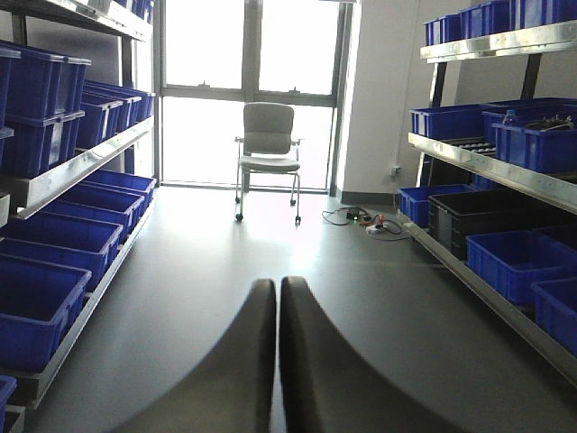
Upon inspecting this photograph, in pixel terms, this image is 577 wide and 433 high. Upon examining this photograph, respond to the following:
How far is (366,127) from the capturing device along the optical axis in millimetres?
3948

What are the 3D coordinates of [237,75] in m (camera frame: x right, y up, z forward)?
(-0.404, 1.137, 4.166)

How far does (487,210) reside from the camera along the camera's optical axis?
2.464 metres

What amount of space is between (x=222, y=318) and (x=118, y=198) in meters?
0.918

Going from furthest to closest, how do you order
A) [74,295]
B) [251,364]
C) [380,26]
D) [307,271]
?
[380,26]
[307,271]
[74,295]
[251,364]

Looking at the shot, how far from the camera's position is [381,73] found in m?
3.822

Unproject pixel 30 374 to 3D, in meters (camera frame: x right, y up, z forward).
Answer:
(-0.675, -0.478, 1.206)

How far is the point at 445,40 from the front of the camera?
2.512 meters

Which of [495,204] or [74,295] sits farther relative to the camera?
[495,204]

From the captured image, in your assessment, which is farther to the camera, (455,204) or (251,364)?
(455,204)

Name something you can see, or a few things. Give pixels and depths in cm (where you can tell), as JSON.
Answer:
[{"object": "window", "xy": [204, 85]}, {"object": "office chair", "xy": [269, 145], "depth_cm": 370.5}]

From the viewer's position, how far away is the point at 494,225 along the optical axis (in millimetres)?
2263

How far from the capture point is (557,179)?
62.02 inches

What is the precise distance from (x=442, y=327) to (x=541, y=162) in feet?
2.760

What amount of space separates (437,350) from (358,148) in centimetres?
239.5

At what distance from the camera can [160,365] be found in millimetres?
1641

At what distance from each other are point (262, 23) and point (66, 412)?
3530 millimetres

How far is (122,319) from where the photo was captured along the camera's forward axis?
6.306ft
